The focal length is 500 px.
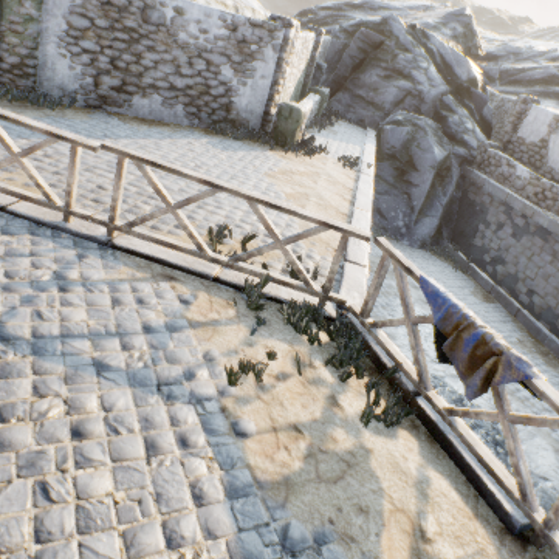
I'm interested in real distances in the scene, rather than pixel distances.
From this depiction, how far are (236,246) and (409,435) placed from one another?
12.4ft

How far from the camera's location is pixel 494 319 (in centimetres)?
1542

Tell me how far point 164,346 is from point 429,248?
15.8 meters

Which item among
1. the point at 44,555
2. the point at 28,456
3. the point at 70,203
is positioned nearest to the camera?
the point at 44,555

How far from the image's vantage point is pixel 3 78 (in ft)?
35.2

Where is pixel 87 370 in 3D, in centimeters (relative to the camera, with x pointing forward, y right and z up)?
(458, -167, -78)

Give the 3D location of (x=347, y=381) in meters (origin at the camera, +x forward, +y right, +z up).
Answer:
(5.37, 0.75, -1.07)

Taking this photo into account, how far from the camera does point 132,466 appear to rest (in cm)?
387

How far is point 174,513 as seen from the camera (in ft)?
11.9

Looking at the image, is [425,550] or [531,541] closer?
[425,550]

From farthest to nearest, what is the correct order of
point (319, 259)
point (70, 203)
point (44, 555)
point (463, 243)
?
1. point (463, 243)
2. point (319, 259)
3. point (70, 203)
4. point (44, 555)

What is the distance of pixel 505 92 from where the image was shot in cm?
2525

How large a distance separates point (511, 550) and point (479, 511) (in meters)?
0.35

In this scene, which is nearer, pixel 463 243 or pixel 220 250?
pixel 220 250

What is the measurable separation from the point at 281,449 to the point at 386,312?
1013cm

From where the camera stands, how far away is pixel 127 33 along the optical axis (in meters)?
11.2

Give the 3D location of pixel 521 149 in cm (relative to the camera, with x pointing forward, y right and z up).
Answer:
(1833, 944, 510)

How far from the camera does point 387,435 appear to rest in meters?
4.82

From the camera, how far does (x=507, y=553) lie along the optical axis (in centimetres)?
401

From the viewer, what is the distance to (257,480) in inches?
159

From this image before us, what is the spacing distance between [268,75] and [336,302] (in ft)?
29.0

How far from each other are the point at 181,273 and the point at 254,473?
303 cm
